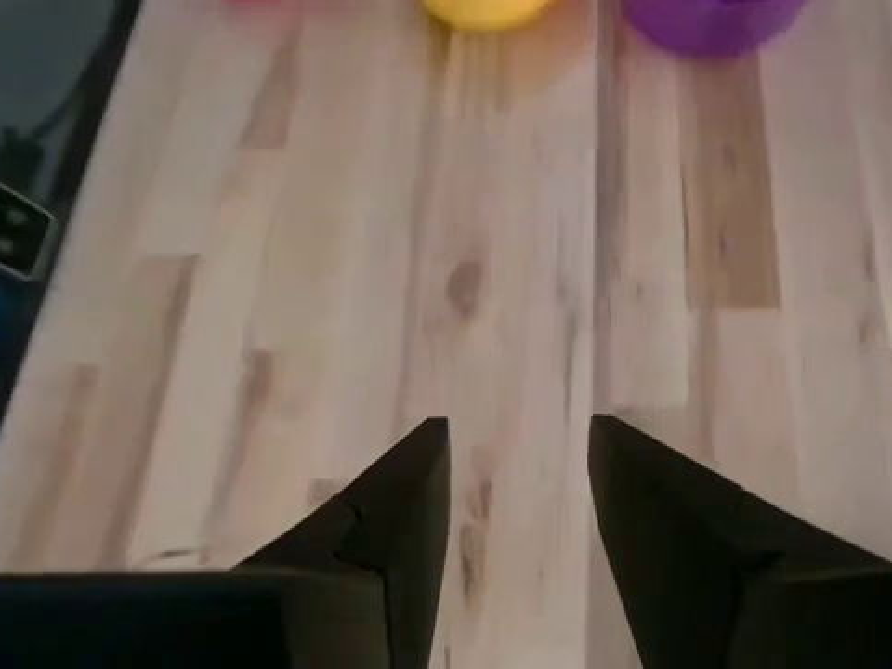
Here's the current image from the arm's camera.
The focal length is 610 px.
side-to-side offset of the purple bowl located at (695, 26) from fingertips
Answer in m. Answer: 0.109 metres to the right.
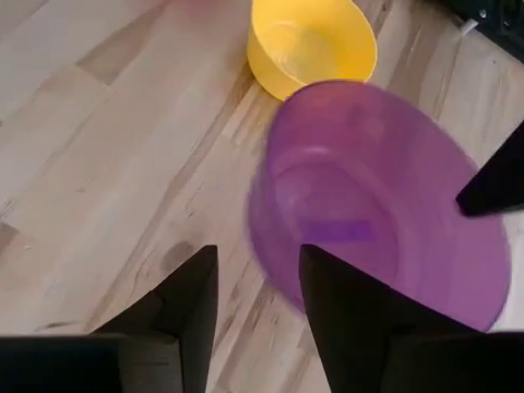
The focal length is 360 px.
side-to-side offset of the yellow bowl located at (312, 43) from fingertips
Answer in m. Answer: 0.071 metres to the right.
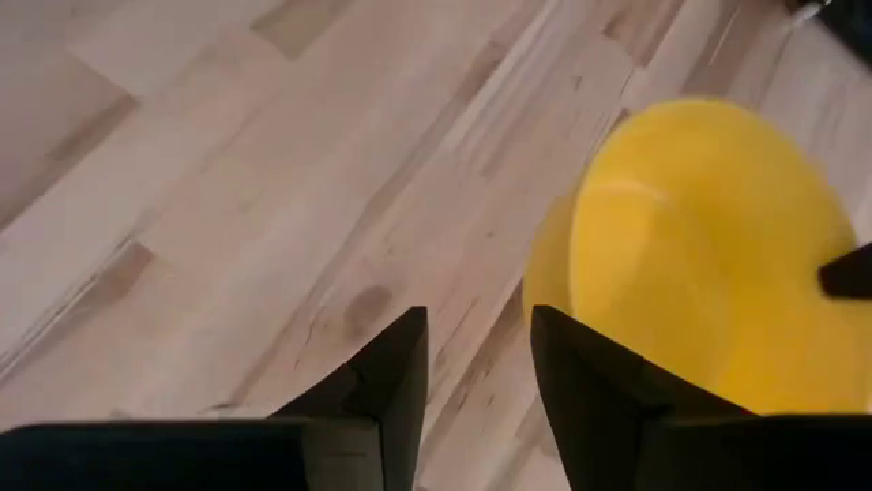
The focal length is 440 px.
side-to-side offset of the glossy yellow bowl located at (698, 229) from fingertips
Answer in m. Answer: 0.090 metres to the right.
